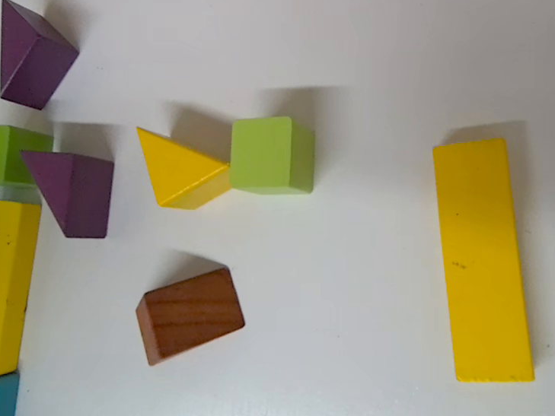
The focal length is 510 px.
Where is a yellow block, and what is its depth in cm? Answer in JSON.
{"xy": [489, 345], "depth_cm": 20.4}
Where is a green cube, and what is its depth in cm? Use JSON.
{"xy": [271, 155], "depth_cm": 22.7}
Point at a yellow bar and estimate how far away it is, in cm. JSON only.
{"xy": [12, 219], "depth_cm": 29.5}
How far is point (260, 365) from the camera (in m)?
0.248
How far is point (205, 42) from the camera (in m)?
0.283
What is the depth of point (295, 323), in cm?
24.6
